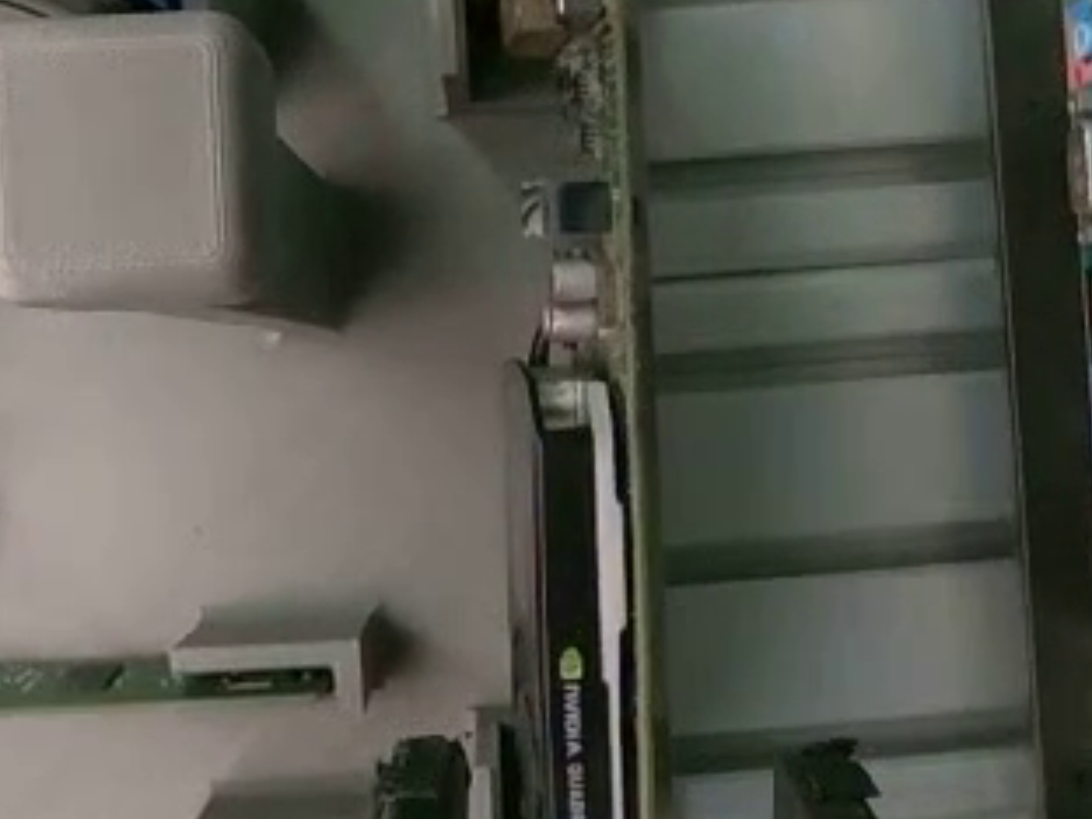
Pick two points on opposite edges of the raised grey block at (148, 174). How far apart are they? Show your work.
Physical size ≈ 3.0 cm
Opposite edges: (140, 14), (155, 314)
Size in the image = sqrt((155 - 140)^2 + (314 - 14)^2) = 300 px
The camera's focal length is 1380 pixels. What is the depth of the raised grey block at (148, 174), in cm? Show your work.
Distance from the camera = focal length * physical size / size in the image = 1380 * 3.0 / 300 = 13.8 cm
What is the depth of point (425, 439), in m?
0.279
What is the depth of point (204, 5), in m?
0.236
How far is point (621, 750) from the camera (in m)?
0.204
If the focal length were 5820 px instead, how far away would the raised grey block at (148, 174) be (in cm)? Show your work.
Distance from the camera = focal length * physical size / size in the image = 5820 * 3.0 / 300 = 58.2 cm
